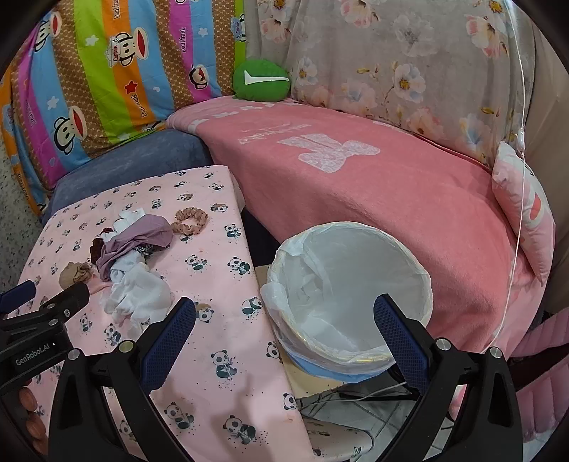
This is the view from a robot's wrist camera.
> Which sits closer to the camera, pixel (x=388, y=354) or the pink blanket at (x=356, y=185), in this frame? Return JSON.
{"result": "pixel (x=388, y=354)"}
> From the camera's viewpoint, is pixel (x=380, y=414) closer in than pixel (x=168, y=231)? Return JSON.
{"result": false}
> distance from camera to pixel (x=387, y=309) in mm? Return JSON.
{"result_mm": 94}
